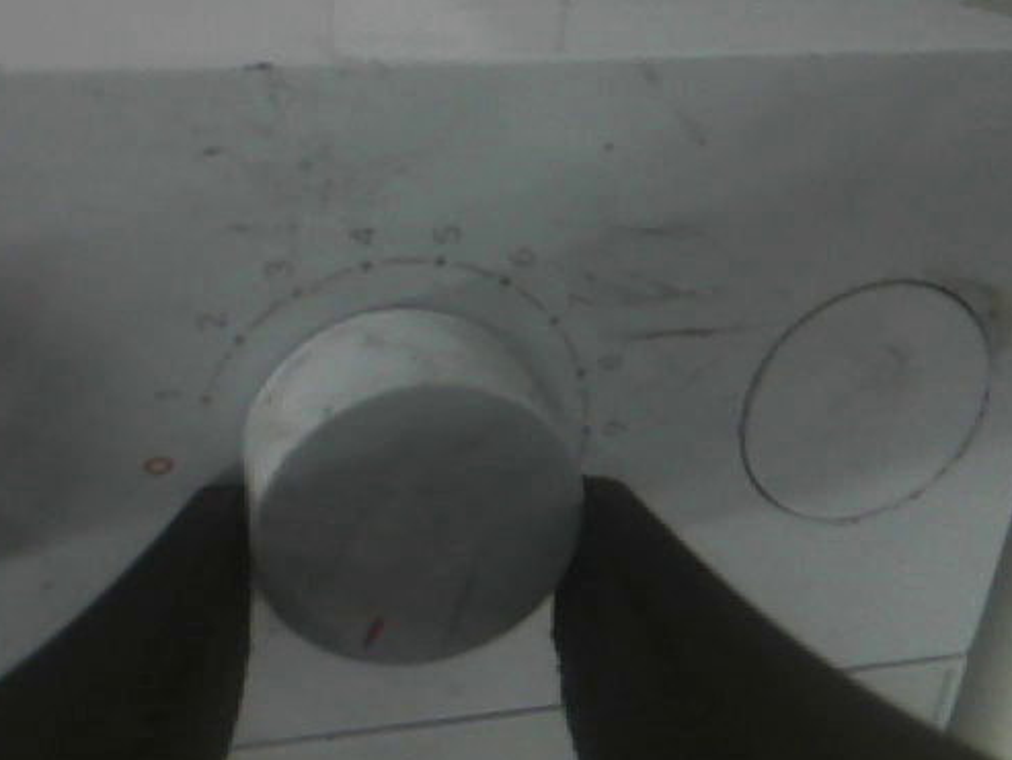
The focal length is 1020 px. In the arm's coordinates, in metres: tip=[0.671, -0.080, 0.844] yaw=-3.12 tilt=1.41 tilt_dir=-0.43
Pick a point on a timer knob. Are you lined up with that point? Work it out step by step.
Timer knob: pixel (411, 452)
Where the gripper would land, going straight down: (401, 554)
Gap right in the image: about 0.016 m
Gap up in the image: about 0.013 m
Image right, in the arm's axes = (cos(yaw), sin(yaw)) = (cos(-3.12), sin(-3.12)) = (-1.000, -0.022)
Image up, in the arm's axes = (-sin(yaw), cos(yaw)) = (0.022, -1.000)
Move = gap right * image right + gap up * image up = 0.016 * (-1.000, -0.022) + 0.013 * (0.022, -1.000) = (-0.016, -0.013) m
New position = tip + move = (0.671, -0.080) + (-0.016, -0.013) = (0.655, -0.093) m
Distance to move = sqrt((-0.016)^2 + (-0.013)^2) = 0.021 m
Lined up (within 0.02 m)? 0.021 >= 0.02, so no
